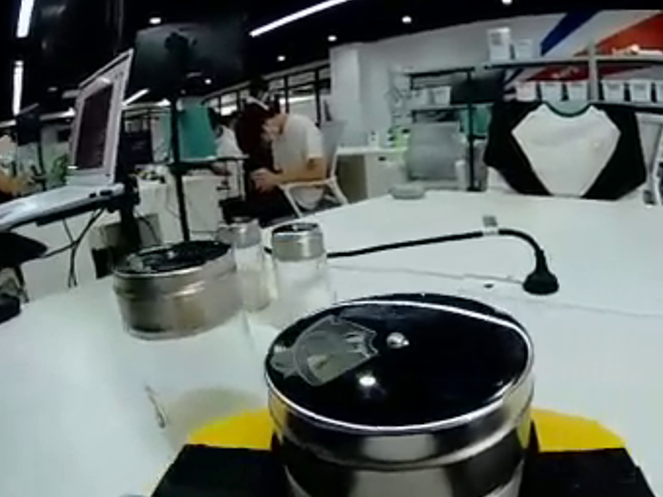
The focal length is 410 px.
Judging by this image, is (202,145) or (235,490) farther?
(202,145)

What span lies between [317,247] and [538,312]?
201mm

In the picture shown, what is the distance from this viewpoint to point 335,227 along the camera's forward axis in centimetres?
74.4

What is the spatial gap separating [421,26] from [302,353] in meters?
5.976

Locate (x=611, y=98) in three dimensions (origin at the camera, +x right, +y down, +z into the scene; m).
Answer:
(3.037, -1.667, 3.581)

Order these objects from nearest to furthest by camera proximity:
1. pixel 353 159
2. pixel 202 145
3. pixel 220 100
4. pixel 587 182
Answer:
pixel 587 182 → pixel 202 145 → pixel 353 159 → pixel 220 100

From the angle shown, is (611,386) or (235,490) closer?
(235,490)

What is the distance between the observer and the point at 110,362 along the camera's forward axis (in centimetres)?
31.6

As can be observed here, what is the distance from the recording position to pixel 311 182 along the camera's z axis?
218.4 cm

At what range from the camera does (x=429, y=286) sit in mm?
422

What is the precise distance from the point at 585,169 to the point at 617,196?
0.118 meters

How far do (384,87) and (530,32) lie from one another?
2241mm

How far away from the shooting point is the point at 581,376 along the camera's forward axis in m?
0.227

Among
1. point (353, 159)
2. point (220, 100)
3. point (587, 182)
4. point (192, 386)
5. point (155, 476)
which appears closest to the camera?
point (192, 386)

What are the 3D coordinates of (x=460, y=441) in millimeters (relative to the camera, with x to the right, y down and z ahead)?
(20, 32, 59)

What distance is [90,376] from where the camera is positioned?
0.963 ft

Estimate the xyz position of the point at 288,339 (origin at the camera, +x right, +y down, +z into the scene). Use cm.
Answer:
(-1.0, 2.0, 9.0)

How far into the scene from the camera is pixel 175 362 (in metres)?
0.146

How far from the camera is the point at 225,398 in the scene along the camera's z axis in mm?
155

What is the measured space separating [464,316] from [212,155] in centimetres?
185.3

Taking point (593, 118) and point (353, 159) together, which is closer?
point (593, 118)

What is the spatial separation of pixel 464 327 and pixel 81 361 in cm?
36.0

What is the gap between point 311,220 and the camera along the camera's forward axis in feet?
2.705
